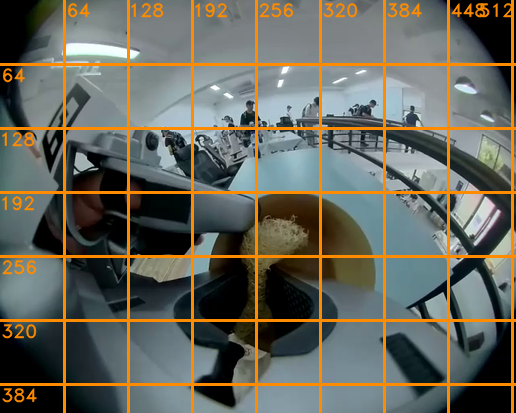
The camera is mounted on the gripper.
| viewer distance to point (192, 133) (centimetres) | 413.4 |
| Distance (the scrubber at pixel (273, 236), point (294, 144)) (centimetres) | 186.7 |
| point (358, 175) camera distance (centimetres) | 52.5 |
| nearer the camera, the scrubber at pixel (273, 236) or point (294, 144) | scrubber at pixel (273, 236) |
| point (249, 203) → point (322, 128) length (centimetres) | 353.9 |
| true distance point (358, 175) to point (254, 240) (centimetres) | 71.6 |
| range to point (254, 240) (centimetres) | 9.7 |
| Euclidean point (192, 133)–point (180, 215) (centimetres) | 559.4 |
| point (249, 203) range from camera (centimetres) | 8.8 |
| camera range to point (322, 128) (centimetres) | 254.6 |
